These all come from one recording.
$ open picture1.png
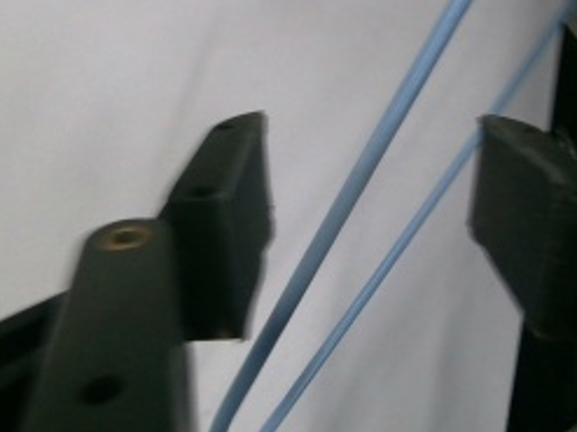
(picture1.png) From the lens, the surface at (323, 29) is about 27.3 cm away.
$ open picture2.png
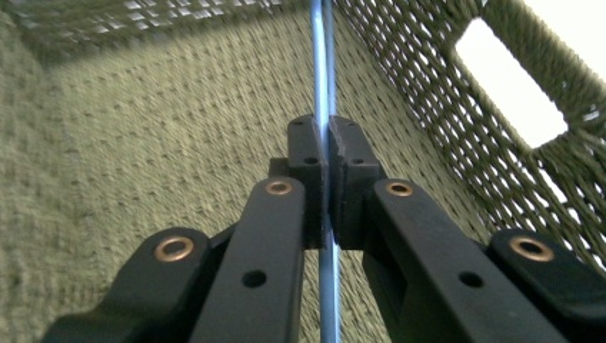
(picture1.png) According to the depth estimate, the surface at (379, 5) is 28.0 cm from the camera.
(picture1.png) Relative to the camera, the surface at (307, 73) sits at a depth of 26.4 cm.
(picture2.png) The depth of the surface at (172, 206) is 20.7 cm.
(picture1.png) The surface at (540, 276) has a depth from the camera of 7.9 cm.
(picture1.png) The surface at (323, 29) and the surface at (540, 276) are 22.4 cm apart.
